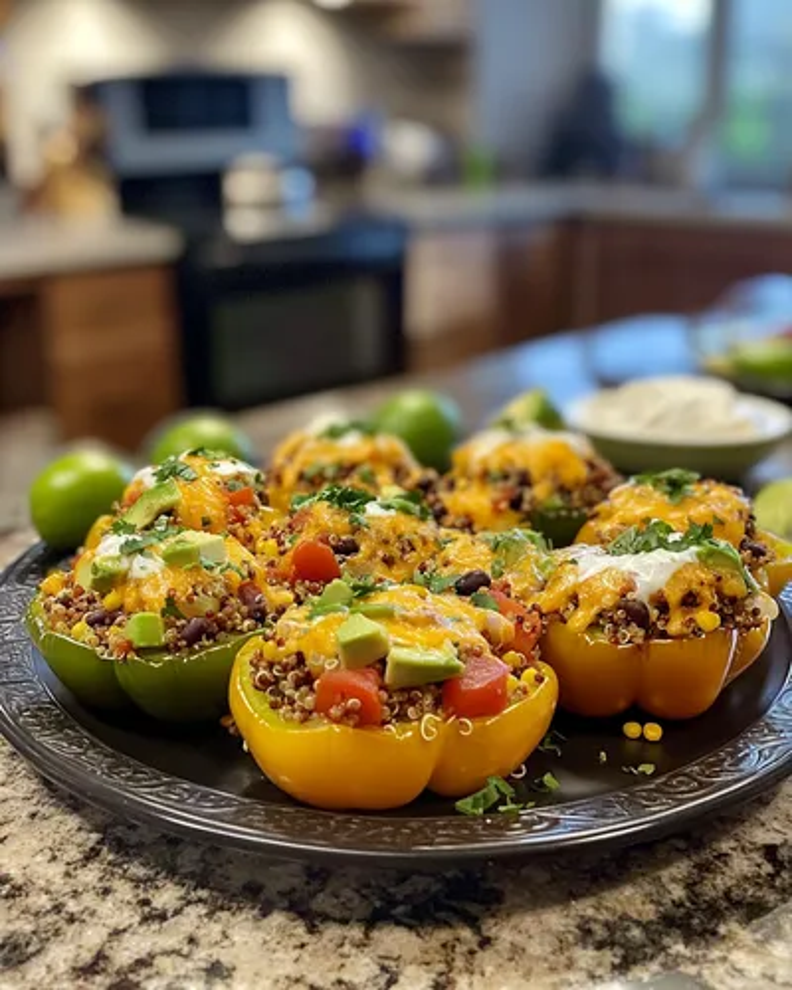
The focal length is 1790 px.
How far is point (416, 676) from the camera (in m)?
0.502
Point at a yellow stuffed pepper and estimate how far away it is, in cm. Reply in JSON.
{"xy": [389, 697], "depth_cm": 50.4}
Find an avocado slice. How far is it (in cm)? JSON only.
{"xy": [420, 666], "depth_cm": 50.0}
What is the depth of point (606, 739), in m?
0.550
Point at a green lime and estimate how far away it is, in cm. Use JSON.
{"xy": [198, 436], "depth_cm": 77.6}
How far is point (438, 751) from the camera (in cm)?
50.2
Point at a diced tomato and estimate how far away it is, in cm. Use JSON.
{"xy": [521, 622], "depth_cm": 54.8}
